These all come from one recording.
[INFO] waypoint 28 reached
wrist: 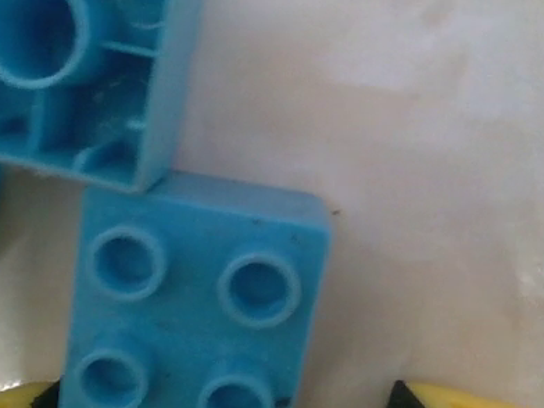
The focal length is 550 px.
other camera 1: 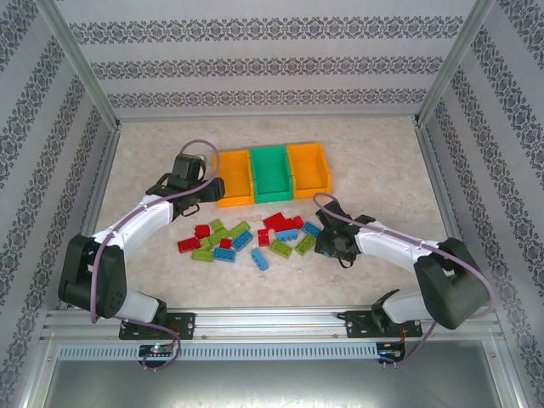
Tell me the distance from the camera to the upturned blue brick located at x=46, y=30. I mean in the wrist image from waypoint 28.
about 73 mm
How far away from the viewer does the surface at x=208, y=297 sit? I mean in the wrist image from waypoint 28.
about 71 mm
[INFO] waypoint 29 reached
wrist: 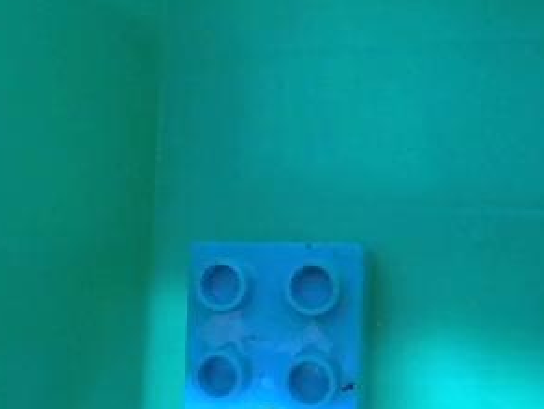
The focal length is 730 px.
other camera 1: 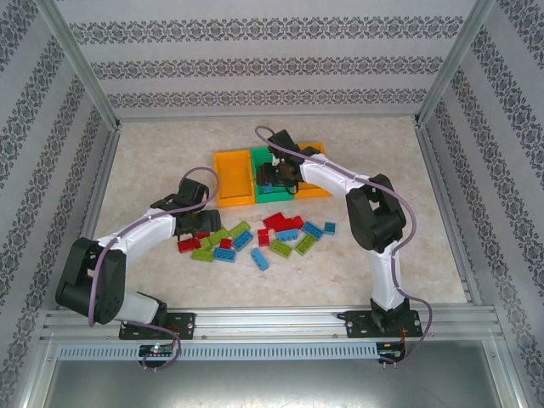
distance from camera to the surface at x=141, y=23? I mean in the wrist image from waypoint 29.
about 151 mm
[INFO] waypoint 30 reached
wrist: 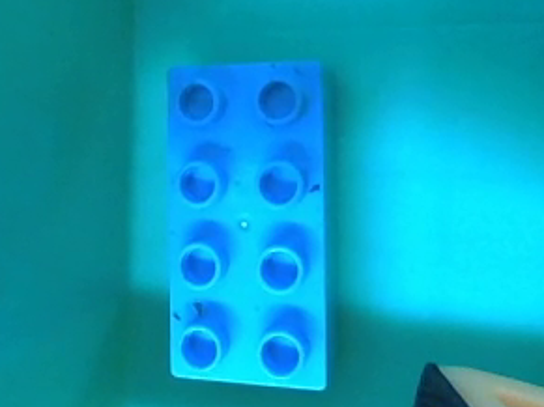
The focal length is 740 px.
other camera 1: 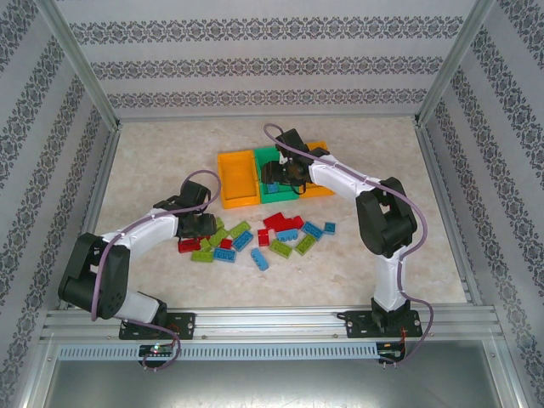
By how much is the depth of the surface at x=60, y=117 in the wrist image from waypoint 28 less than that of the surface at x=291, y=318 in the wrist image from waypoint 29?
57 mm
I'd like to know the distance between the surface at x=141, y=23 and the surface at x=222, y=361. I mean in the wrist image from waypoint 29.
about 70 mm
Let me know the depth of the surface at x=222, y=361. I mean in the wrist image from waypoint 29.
about 132 mm
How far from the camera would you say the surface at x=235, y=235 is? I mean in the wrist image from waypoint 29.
about 152 mm
